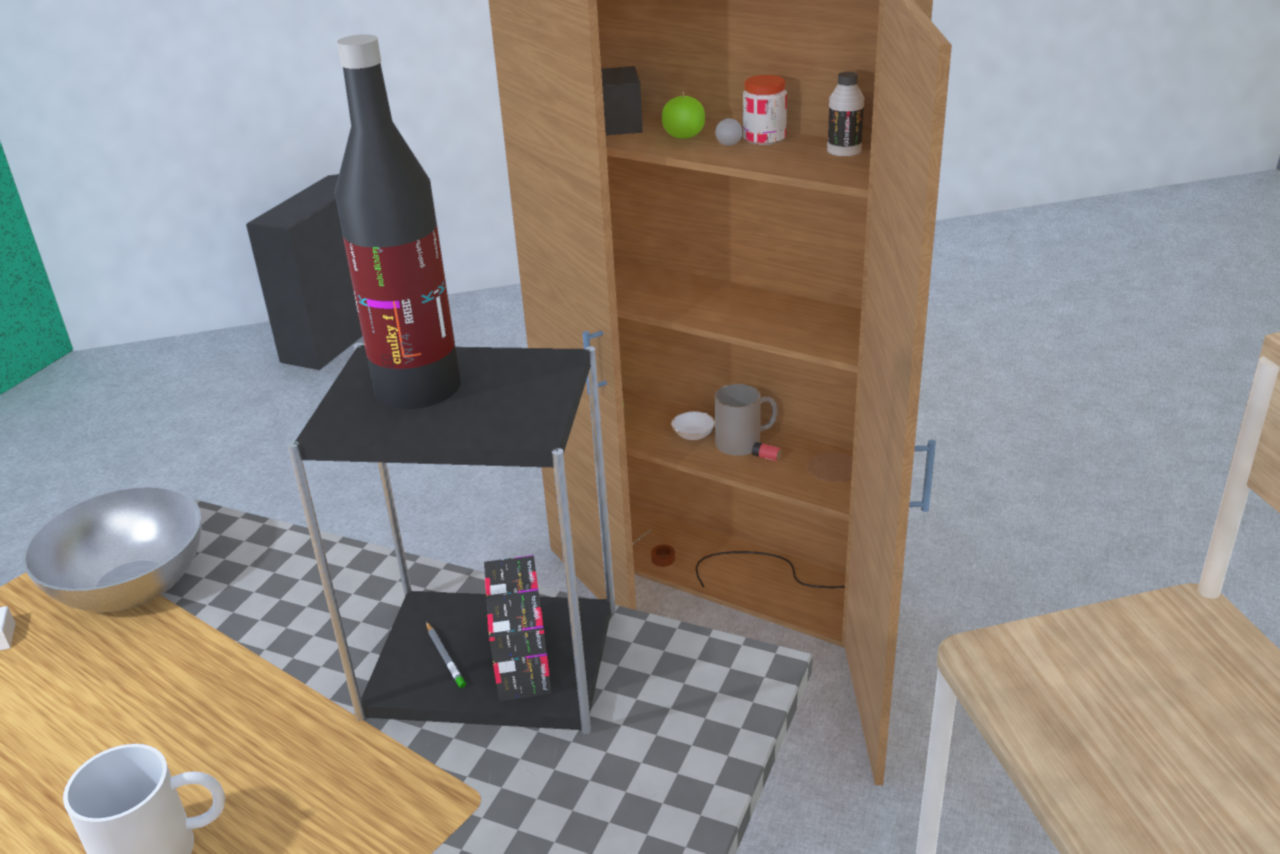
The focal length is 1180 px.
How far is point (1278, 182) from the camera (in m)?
3.967
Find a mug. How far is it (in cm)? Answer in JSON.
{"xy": [126, 788], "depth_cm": 102.9}
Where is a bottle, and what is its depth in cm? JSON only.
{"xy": [392, 245], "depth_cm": 93.2}
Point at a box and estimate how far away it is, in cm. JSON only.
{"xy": [516, 628], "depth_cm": 109.6}
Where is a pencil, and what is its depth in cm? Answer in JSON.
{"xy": [446, 657], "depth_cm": 117.9}
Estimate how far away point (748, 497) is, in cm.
240.1
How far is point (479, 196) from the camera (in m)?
3.420
